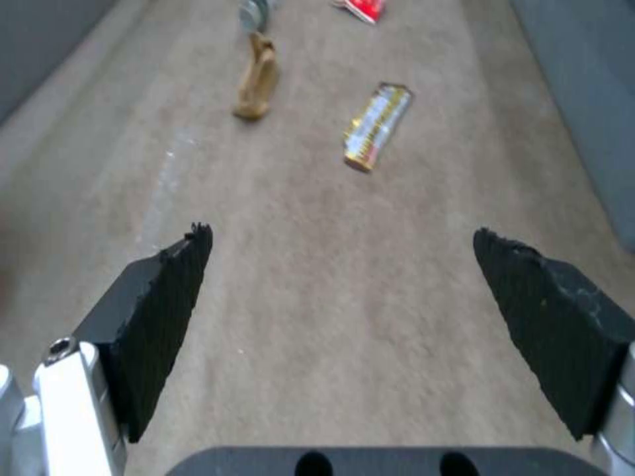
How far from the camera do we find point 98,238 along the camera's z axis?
556mm

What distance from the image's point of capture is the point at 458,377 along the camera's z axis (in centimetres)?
38.1

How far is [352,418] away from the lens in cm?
37.2

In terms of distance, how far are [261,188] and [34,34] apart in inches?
30.45

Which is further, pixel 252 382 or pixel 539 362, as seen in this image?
pixel 252 382

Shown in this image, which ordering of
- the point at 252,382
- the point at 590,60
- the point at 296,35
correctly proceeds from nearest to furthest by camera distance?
the point at 252,382 → the point at 590,60 → the point at 296,35

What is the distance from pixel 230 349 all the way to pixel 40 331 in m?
0.302

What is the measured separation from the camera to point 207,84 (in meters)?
0.770

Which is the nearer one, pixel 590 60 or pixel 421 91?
pixel 590 60

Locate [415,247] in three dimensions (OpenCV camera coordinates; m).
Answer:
(0.142, 0.008, 0.478)

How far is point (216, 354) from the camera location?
1.407 feet

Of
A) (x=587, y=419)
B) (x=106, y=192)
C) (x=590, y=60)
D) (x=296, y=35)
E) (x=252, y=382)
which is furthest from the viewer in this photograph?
(x=296, y=35)

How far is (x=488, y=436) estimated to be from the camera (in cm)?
34.8

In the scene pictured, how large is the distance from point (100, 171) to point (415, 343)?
647mm

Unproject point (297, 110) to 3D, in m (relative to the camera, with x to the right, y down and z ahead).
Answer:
(-0.044, -0.204, 0.676)

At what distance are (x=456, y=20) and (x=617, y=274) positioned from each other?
57.7 centimetres

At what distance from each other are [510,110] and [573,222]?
214mm

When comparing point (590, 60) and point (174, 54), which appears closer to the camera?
point (590, 60)

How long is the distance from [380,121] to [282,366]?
0.389 metres

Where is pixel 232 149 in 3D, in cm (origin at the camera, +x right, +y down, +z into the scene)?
(-17.1, -13.4, 63.6)

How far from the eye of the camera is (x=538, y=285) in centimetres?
9.1

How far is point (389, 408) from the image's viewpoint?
37.3cm

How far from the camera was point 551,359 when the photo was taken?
8.8 cm
